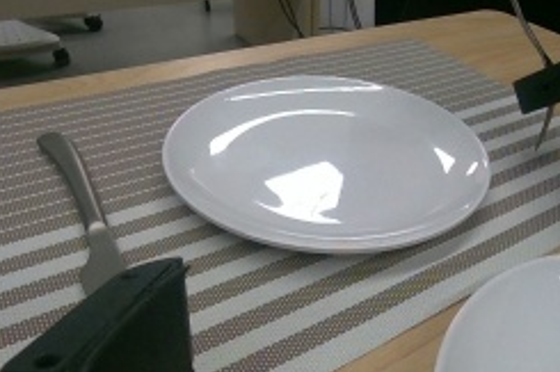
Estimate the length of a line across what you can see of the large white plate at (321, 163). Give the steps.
Physical span ≈ 19.4 cm
Edge pixels: (165, 164), (488, 164)
Span in the image = 488 - 165 = 323 px
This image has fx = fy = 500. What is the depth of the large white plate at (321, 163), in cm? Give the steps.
Depth = focal length × physical span / span in the image = 500 × 19.4 / 323 = 30.0 cm
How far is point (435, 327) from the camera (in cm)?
23.3
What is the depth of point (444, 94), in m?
0.42
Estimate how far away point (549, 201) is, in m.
0.32
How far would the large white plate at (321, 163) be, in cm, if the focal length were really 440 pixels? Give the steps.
Depth = focal length × physical span / span in the image = 440 × 19.4 / 323 = 26.4 cm
